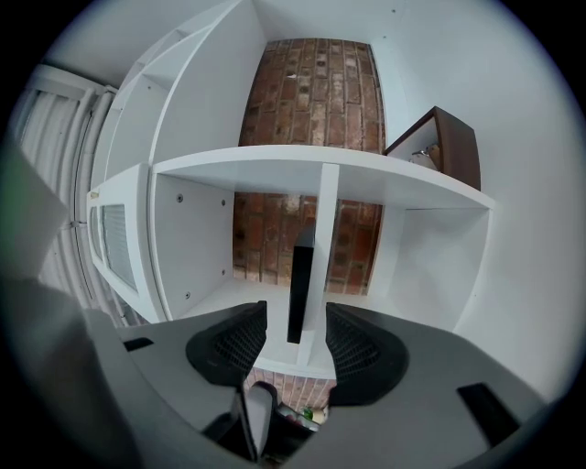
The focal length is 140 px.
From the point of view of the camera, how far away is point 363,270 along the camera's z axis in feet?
1.405

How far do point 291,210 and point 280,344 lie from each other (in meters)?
0.348

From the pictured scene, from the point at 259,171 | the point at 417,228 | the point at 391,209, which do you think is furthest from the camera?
the point at 391,209

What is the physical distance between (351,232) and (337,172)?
0.336m

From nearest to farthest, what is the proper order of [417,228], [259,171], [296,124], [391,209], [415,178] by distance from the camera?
1. [415,178]
2. [259,171]
3. [417,228]
4. [391,209]
5. [296,124]

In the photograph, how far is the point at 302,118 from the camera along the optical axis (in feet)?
1.244

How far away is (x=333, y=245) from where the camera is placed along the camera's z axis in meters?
0.425

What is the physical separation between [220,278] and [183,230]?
17.1 centimetres

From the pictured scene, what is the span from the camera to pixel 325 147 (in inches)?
4.24

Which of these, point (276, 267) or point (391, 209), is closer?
point (391, 209)

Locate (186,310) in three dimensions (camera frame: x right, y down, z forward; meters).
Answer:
(-0.217, 0.153, 0.211)

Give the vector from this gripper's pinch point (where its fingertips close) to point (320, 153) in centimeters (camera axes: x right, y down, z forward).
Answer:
(2.9, -12.2, 0.3)

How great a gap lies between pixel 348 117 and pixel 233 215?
20.06 inches

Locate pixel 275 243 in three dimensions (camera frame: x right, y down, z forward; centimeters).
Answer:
(-6.7, 3.3, 44.9)

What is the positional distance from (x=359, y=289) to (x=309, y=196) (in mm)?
356

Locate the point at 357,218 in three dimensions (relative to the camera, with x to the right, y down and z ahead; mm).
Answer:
(191, -45, 404)

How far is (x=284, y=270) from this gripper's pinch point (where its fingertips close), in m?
0.363

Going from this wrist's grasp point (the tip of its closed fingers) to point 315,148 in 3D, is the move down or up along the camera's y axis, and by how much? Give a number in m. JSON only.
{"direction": "up", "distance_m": 0.126}

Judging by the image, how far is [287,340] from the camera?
122mm

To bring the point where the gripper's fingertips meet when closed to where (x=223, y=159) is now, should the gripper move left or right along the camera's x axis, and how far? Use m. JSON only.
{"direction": "left", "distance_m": 0.067}

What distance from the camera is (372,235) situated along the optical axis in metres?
0.407

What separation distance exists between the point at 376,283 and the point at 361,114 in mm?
540

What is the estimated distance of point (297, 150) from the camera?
112 mm

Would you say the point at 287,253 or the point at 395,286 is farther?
the point at 287,253

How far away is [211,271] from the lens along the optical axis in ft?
0.973

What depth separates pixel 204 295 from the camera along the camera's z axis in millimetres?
267

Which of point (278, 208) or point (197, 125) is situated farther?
point (278, 208)
